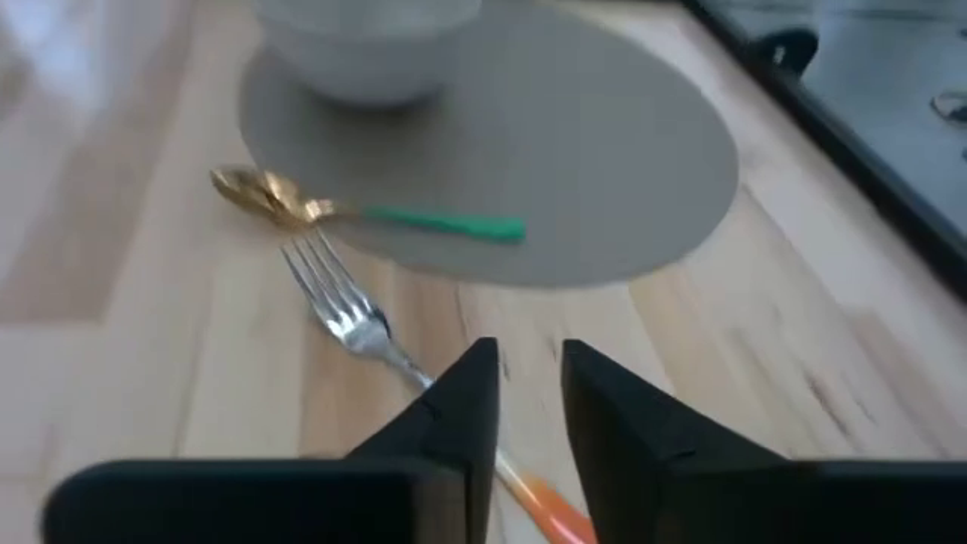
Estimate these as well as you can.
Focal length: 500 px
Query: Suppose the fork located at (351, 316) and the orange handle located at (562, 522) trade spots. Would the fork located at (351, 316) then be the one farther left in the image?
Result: No
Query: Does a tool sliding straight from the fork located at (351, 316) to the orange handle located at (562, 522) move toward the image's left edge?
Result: No
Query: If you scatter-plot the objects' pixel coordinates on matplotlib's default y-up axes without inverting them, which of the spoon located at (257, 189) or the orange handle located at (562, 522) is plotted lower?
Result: The spoon
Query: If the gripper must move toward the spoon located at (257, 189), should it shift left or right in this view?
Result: Left
